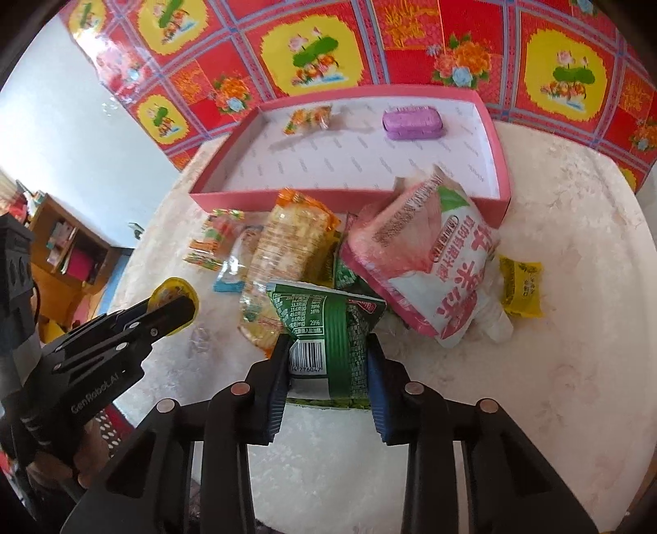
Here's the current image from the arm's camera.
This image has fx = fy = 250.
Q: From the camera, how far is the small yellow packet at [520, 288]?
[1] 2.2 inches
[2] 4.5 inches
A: 2
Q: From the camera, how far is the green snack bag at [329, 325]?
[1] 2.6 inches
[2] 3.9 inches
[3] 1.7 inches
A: 2
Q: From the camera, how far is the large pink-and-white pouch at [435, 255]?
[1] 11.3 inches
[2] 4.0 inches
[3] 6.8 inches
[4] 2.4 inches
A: 2
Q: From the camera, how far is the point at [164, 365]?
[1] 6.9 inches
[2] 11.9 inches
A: 1
